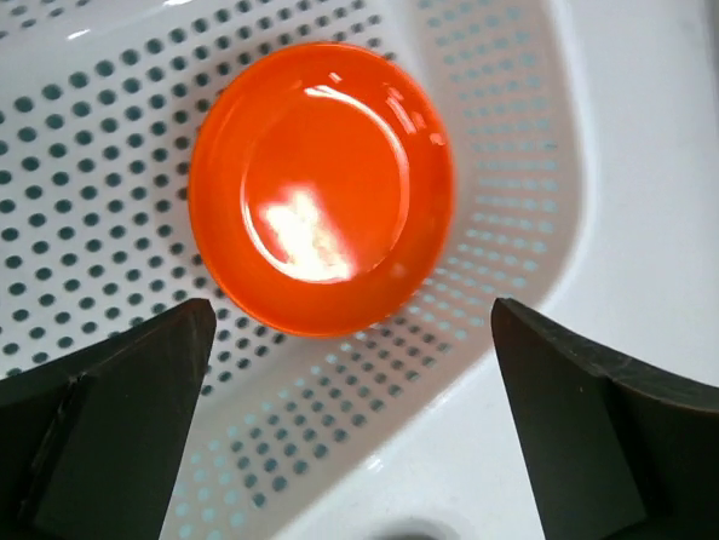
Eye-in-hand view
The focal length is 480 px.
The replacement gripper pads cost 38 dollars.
On which side, left or right, of the fingers is the orange plate @ (320, 187)? -> left
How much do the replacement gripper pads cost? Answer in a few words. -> 38 dollars
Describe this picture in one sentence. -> A shiny orange plate sits in a white plastic basket full of small holes, with two dark gripper fingers at the lower edges of the view.
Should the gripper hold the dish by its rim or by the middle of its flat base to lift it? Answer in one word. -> Rim
